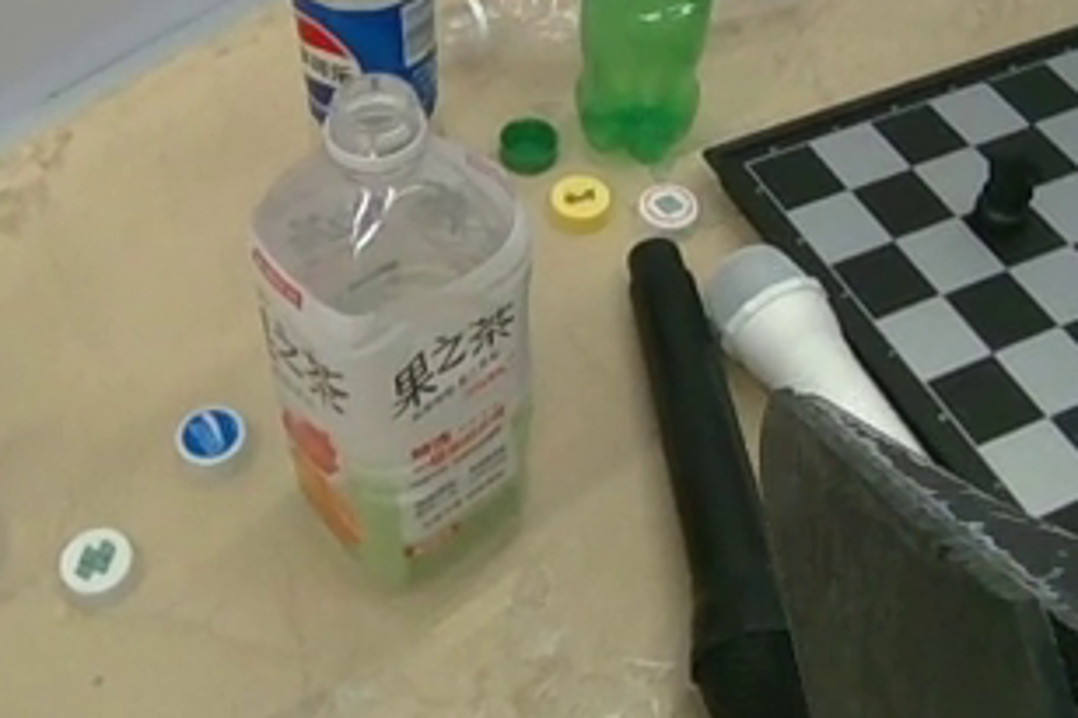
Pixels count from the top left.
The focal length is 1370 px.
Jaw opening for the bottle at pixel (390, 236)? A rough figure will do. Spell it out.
Three inches.
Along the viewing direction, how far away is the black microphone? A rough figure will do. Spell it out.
Nineteen inches.
